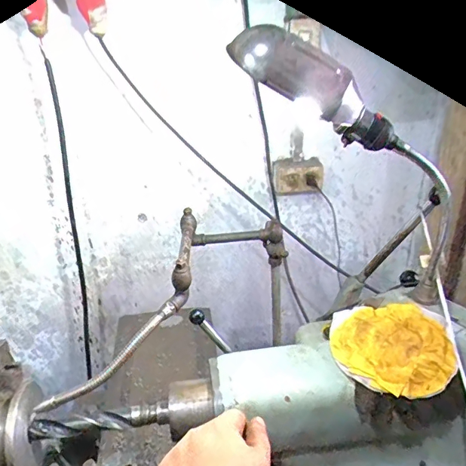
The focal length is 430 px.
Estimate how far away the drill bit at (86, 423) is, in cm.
60.0
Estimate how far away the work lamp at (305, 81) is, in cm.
45.9
